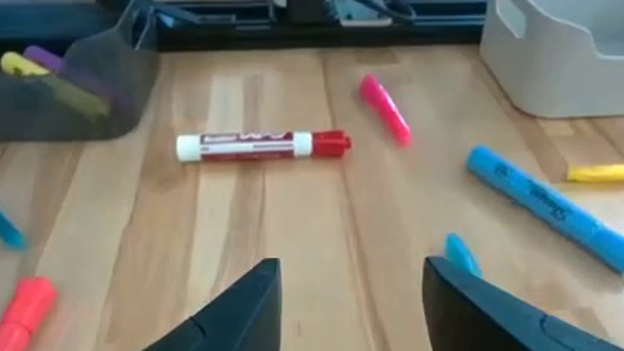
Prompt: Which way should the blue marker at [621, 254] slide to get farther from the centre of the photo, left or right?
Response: right

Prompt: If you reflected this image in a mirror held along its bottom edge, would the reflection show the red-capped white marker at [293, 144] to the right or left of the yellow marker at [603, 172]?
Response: left

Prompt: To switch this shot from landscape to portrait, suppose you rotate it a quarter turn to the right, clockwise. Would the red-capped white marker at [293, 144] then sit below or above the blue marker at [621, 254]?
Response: above

